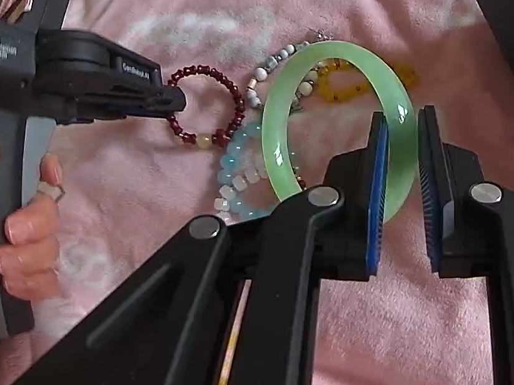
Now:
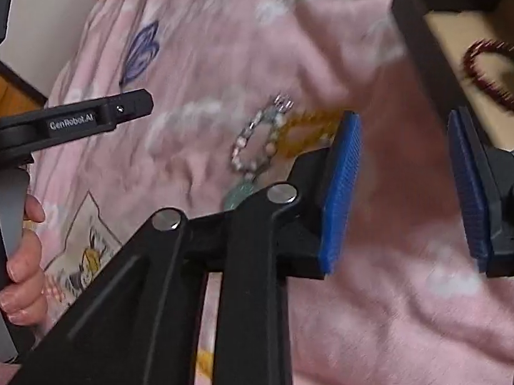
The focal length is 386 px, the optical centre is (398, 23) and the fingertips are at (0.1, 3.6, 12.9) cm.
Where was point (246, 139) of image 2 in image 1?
[269, 72]
